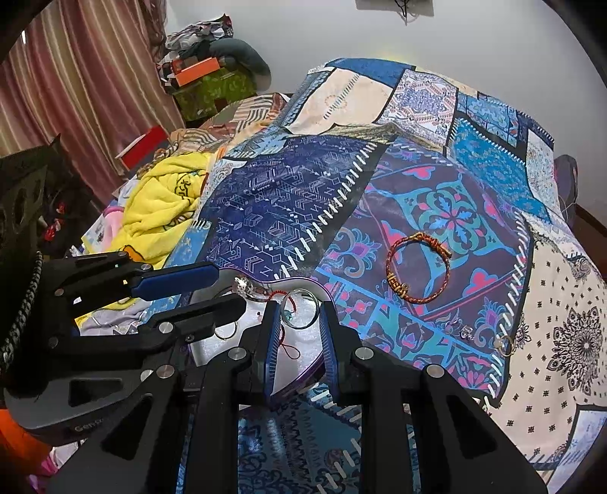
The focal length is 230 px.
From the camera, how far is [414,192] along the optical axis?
205 mm

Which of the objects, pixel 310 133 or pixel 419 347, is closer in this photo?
pixel 419 347

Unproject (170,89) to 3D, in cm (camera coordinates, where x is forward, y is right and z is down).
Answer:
(117.2, -87.1, -113.0)

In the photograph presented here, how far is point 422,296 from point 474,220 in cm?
9.7

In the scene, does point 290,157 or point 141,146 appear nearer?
point 290,157

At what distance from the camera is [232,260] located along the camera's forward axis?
0.689ft

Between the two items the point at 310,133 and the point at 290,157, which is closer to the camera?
the point at 290,157

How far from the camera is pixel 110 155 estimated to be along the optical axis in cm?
116.5

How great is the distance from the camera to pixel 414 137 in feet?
1.035

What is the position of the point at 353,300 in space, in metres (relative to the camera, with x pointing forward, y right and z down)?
(0.172, 0.044, 0.037)

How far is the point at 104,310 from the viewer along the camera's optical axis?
0.365 metres

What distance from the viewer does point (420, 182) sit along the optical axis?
20.8 centimetres

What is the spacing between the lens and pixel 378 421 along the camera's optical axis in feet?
0.156

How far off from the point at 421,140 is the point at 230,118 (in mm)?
904

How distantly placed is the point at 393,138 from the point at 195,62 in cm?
147.4

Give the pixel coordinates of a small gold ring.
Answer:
(505,346)

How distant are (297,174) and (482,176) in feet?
1.152

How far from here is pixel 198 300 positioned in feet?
0.513

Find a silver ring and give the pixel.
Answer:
[300, 308]
